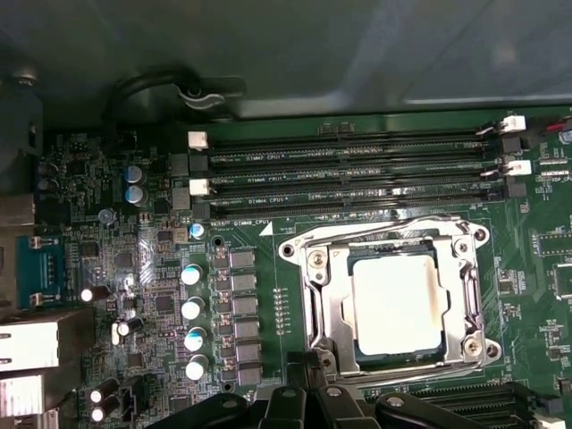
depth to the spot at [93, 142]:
163mm
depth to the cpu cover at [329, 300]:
159mm
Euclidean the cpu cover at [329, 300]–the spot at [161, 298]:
76mm
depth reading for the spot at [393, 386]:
163mm
